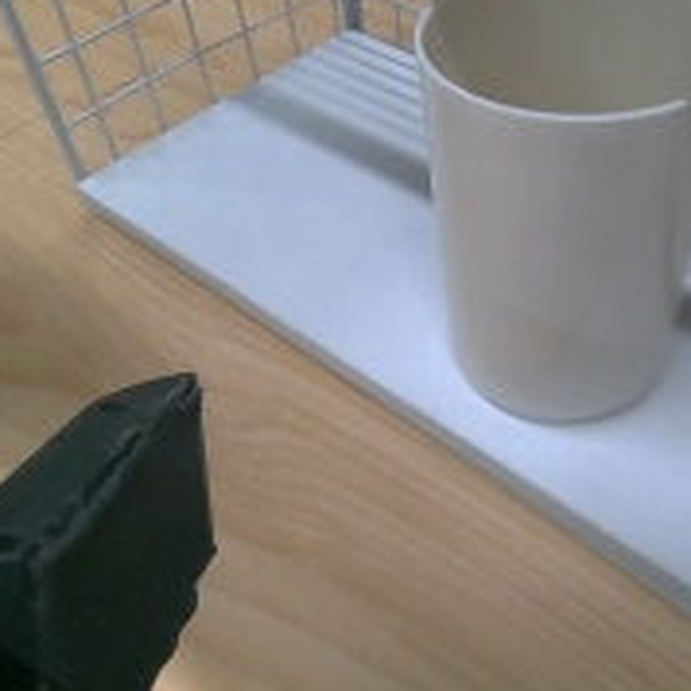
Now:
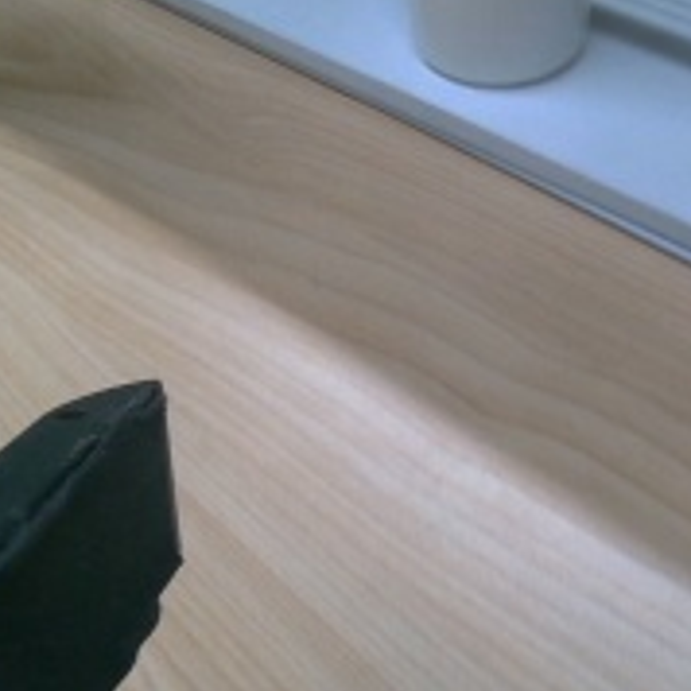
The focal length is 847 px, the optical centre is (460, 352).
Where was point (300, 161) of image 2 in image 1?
[312, 505]
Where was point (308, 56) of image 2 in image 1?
[325, 352]
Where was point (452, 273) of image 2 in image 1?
out of view
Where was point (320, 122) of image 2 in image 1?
[338, 441]
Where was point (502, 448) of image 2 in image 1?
out of view
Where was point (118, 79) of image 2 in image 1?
[100, 366]
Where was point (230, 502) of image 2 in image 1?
out of view
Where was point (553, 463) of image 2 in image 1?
out of view
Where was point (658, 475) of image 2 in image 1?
out of view
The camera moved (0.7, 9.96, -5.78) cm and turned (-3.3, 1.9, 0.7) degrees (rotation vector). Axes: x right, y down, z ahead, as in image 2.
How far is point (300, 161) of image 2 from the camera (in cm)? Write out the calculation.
In image 1: (312, 505)
Lens distortion: small
Without the rotation = (312, 505) rotated by (3.3, -1.9, -0.7) degrees = (286, 458)
Parallax in y = 458 − 161 = 297 px
Pixels from centre = 458 − 352 = 106 px
Depth = (focal length × move down − pixels from centre × move ahead) / parallax = (847 × 9.96 − 106 × (-5.78)) / 297 = (8436.12 − (-612.68)) / 297 = 9048.8 / 297 = 30.5 cm
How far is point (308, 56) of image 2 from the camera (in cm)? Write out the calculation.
In image 1: (325, 352)
Lens distortion: small
Without the rotation = (325, 352) rotated by (3.3, -1.9, -0.7) degrees = (295, 305)
Parallax in y = 305 − 56 = 249 px
Pixels from centre = 305 − 352 = -47 px
Depth = (focal length × move down − pixels from centre × move ahead) / parallax = (847 × 9.96 − (-47) × (-5.78)) / 249 = (8436.12 − 271.66) / 249 = 8164.46 / 249 = 32.8 cm
